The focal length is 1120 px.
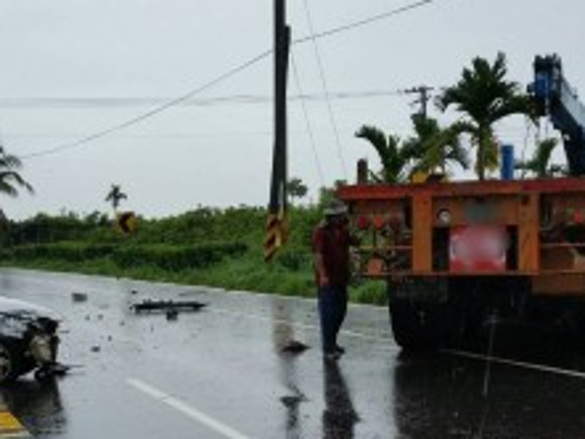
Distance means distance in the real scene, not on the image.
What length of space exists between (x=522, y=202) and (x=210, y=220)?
39.9 meters

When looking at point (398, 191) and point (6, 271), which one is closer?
point (398, 191)

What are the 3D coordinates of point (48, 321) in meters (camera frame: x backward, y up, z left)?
(-11.40, -1.05, 2.51)

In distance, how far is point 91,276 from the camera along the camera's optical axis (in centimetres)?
4283

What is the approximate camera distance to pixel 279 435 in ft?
27.2

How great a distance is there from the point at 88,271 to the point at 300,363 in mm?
34770

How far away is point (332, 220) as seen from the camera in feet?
45.0

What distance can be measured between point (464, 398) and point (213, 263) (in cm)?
2984

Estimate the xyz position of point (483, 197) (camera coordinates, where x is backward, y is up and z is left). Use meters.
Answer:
(-11.89, 0.23, -2.01)

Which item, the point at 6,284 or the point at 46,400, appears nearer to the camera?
the point at 46,400

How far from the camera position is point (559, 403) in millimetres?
9574

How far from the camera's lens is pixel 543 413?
9.07 metres

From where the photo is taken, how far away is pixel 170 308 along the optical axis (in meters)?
21.4

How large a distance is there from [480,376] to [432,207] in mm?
1922

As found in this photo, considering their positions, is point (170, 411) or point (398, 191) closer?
point (170, 411)

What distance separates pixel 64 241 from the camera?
2219 inches

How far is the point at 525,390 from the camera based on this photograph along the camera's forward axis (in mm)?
10344

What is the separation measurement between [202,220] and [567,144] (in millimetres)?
35895

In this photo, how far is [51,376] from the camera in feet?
38.7

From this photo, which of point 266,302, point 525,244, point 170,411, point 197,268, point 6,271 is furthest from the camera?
point 6,271

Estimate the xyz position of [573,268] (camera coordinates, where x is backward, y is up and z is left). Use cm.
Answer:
(-1161, -51, -288)

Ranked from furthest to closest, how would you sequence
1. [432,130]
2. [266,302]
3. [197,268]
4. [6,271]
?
[6,271] → [197,268] → [432,130] → [266,302]

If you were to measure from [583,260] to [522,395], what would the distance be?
7.07 feet
